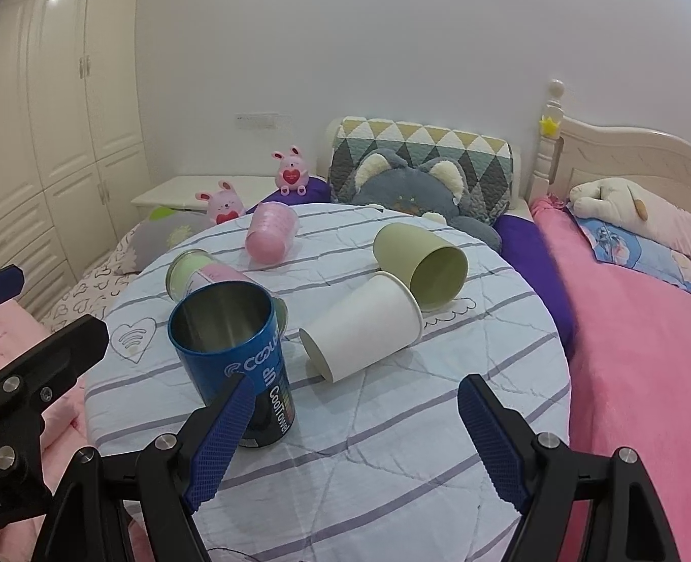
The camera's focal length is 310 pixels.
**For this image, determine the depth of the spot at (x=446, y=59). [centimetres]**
90.1 centimetres.

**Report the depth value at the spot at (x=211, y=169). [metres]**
1.554 metres.

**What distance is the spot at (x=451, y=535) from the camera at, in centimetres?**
14.3 centimetres.

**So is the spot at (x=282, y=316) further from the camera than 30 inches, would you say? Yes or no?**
No.

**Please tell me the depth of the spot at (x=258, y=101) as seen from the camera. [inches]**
48.9 inches.

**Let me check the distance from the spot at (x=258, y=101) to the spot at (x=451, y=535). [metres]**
1.556 metres.

